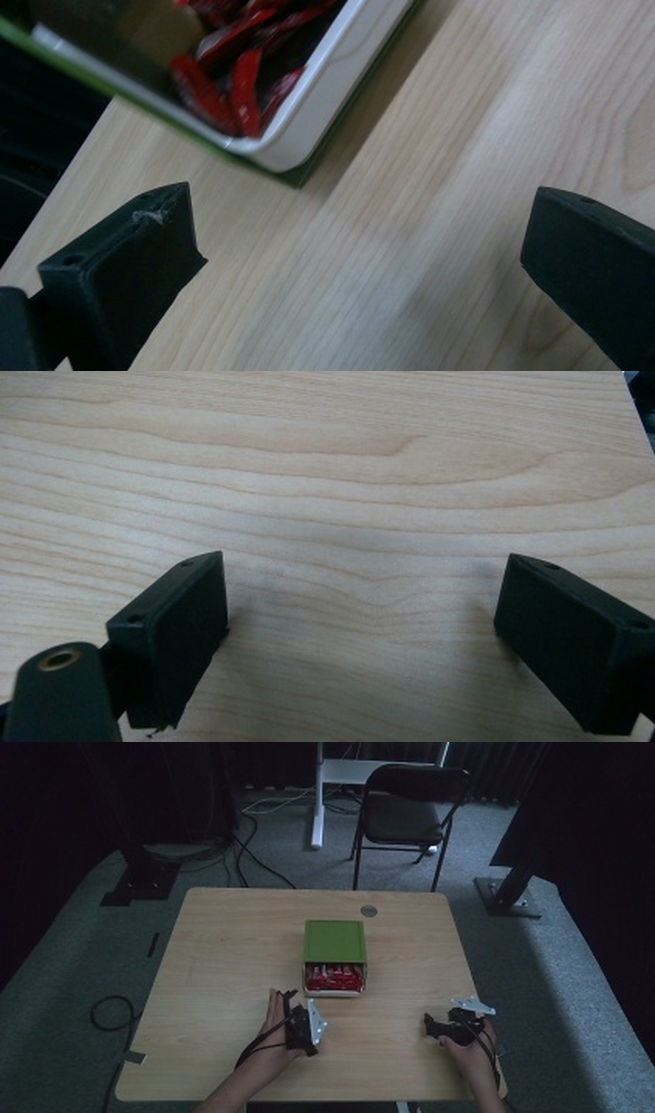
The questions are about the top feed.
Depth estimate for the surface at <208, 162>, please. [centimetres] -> Around 23.9 cm.
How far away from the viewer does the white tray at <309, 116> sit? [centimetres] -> The depth is 11.8 cm.
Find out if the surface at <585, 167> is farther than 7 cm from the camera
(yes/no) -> yes
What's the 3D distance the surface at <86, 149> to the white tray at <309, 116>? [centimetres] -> The distance is about 40.0 cm.
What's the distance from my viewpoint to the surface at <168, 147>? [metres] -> Its depth is about 0.281 m.
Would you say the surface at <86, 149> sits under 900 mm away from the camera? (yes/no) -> yes
